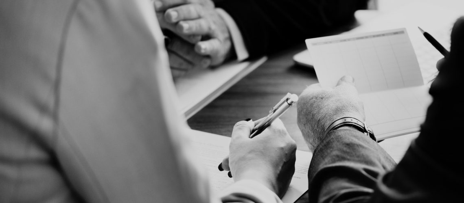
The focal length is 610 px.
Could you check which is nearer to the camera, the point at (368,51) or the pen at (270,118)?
the pen at (270,118)
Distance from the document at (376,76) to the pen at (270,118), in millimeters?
approximately 227 mm
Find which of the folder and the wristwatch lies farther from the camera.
the folder
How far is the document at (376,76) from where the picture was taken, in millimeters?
approximately 911 mm
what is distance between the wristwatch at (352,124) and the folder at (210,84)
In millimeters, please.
approximately 335 mm
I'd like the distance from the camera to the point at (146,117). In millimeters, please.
approximately 532 mm
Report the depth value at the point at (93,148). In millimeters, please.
approximately 535 mm
